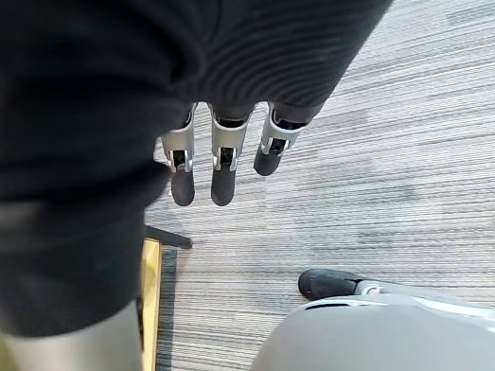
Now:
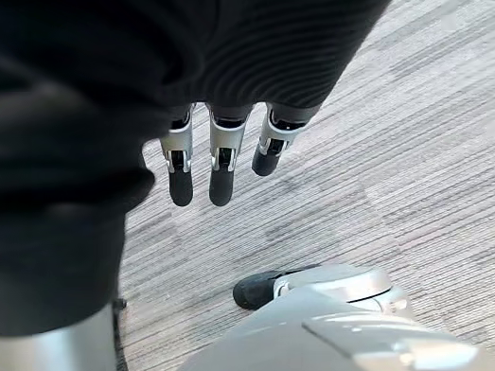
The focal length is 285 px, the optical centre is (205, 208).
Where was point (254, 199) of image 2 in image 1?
[360, 194]
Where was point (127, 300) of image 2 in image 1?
[194, 242]
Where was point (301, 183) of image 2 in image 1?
[423, 196]
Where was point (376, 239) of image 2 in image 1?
[483, 287]
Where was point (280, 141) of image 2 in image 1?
on the gripper
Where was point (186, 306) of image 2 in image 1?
[247, 270]
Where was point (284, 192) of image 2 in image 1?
[399, 199]
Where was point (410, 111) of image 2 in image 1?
out of view
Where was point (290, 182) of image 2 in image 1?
[409, 190]
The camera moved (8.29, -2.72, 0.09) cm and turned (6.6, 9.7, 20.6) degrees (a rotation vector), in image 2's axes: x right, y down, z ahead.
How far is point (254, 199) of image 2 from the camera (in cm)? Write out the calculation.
Same point in image 1: (360, 194)
Lens distortion: small
Without the rotation = (360, 194) rotated by (-6.6, -9.7, -20.6) degrees = (294, 185)
Disparity in x = 294 − 254 = 40 px
Pixels from centre = 294 − 205 = 89 px
Depth = (focal length × move right − pixels from centre × move ahead) ÷ disparity = (285 × 8.29 − 89 × 0.09) ÷ 40 = (2362.65 − 8.01) ÷ 40 = 2354.64 ÷ 40 = 58.9 cm
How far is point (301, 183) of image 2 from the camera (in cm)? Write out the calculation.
Same point in image 1: (423, 196)
Lens distortion: small
Without the rotation = (423, 196) rotated by (-6.6, -9.7, -20.6) degrees = (343, 168)
Disparity in x = 343 − 301 = 42 px
Pixels from centre = 343 − 205 = 138 px
Depth = (focal length × move right − pixels from centre × move ahead) ÷ disparity = (285 × 8.29 − 138 × 0.09) ÷ 42 = (2362.65 − 12.42) ÷ 42 = 2350.23 ÷ 42 = 56.0 cm
